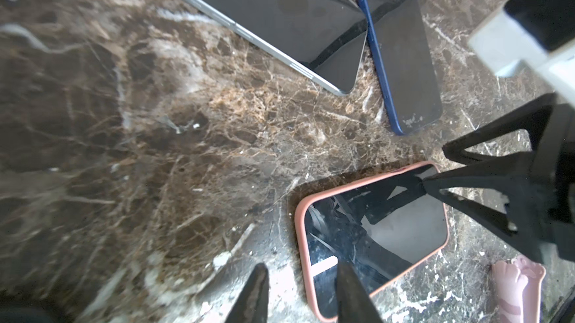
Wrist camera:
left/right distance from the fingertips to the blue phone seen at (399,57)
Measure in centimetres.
Right 8.8 centimetres.
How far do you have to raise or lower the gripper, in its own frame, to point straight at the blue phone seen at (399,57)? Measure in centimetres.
Up 7.0 centimetres.
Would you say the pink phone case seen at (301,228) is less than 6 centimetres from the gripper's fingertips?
Yes.
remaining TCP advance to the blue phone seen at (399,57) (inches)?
Approx. 5.7 inches.
